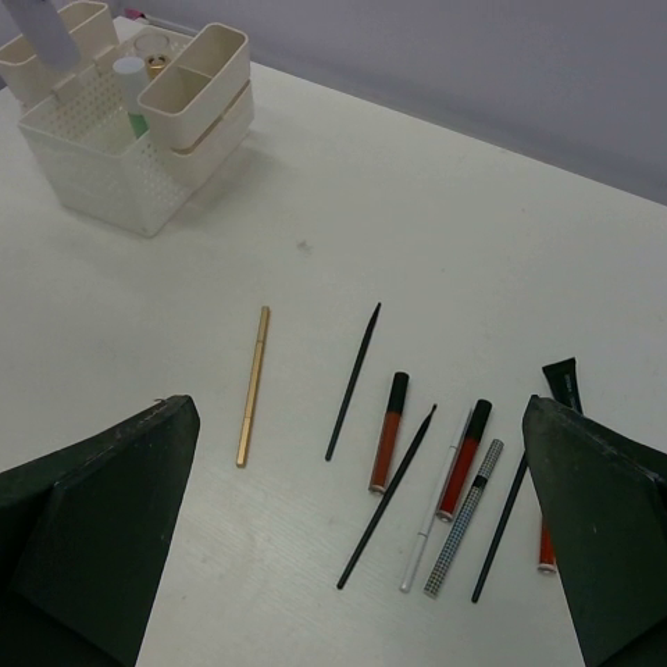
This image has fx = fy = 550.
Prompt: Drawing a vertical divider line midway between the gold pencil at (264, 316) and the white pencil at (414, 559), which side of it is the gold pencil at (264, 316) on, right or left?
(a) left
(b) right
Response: (a)

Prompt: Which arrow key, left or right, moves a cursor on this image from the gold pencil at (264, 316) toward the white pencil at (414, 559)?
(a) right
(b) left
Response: (a)

